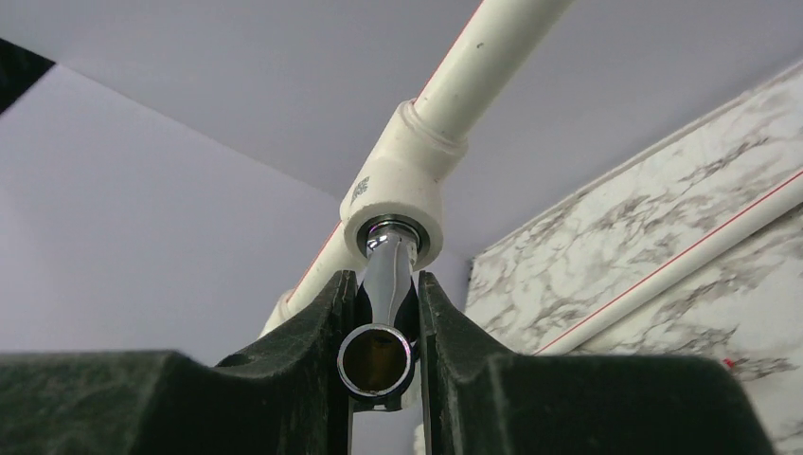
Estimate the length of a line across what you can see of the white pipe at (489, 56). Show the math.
Physical size ~ 2.3 cm
Edges: (460, 33), (512, 75)
Size in the image = sqrt((512 - 460)**2 + (75 - 33)**2) = 67 px
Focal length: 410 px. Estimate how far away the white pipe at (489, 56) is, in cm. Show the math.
Depth = focal length * physical size / size in the image = 410 * 2.3 / 67 = 14.1 cm
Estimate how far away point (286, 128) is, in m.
0.764
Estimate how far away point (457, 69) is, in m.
0.144
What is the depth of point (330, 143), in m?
0.774
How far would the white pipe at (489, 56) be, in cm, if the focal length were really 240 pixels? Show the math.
Depth = focal length * physical size / size in the image = 240 * 2.3 / 67 = 8.2 cm
